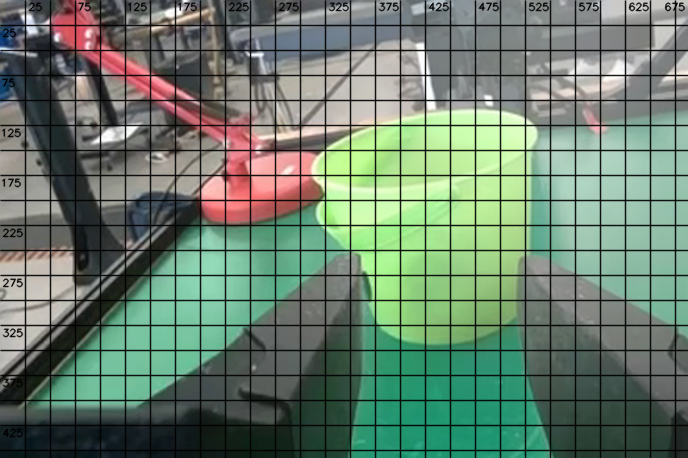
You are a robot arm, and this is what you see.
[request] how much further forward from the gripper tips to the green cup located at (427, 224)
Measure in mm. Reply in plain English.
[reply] Roughly 220 mm.
